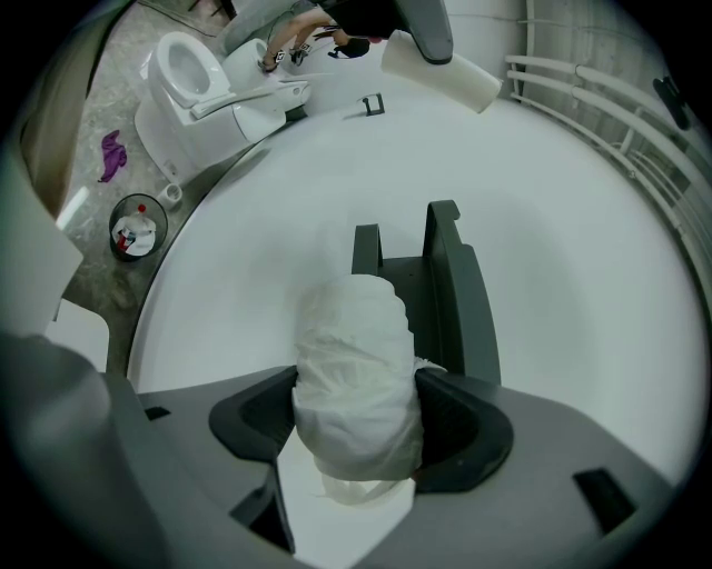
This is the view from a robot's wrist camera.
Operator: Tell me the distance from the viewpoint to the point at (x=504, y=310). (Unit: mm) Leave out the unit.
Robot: 156
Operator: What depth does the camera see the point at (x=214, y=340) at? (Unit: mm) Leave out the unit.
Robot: 238
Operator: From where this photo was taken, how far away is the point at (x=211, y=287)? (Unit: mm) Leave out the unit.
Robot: 303
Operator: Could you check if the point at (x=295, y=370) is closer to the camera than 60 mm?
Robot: no
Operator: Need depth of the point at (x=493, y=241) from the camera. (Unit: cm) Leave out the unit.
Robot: 19.5
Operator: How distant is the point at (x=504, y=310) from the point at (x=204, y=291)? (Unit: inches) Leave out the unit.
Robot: 21.2
